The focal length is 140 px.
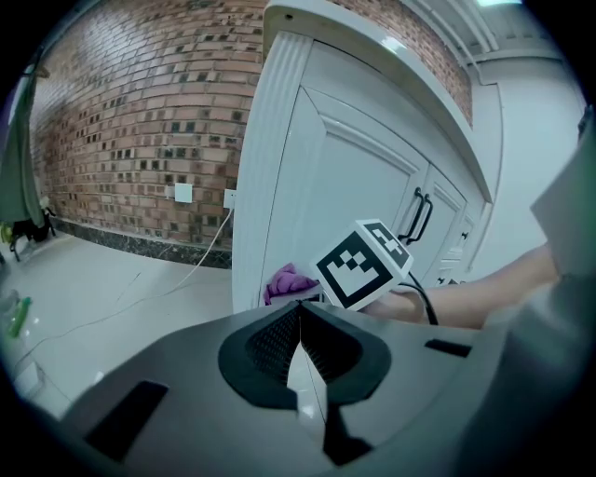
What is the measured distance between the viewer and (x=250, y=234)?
195 mm

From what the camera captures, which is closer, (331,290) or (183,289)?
(331,290)

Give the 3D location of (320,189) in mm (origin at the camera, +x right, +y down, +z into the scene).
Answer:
(31, -65, 194)

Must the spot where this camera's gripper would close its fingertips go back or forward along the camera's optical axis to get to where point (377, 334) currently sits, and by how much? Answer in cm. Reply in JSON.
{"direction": "back", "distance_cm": 5.4}

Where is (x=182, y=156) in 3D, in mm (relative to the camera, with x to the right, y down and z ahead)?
(-508, -343, 458)

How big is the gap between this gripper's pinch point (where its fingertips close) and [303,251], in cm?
12.4

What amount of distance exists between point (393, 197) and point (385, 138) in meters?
0.10

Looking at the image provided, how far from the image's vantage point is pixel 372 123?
0.530 feet

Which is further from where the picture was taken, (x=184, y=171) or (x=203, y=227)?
(x=203, y=227)

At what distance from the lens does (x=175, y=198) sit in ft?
1.72

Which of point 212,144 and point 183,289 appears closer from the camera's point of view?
point 212,144

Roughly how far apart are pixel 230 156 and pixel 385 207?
23.39 inches

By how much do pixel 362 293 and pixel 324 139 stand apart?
187mm

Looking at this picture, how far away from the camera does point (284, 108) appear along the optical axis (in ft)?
0.45

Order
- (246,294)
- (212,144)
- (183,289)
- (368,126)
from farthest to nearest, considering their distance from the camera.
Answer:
(183,289), (212,144), (246,294), (368,126)

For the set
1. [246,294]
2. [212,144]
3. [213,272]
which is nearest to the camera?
[246,294]

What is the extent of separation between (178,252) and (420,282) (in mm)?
1114

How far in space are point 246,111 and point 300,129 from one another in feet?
1.70

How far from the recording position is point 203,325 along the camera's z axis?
0.06m

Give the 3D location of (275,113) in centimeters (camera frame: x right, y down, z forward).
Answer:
(-2.9, -14.7, 13.7)

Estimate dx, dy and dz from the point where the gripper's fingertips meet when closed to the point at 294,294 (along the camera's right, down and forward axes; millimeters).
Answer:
(-14, 28, 71)

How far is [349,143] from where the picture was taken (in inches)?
6.82

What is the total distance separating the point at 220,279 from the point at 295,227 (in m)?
0.66

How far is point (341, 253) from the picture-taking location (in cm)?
12.4

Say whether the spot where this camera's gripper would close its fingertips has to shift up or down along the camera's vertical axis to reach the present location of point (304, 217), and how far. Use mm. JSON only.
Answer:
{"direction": "up", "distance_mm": 79}

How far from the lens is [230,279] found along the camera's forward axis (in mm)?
684

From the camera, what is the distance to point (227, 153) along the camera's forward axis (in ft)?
1.65
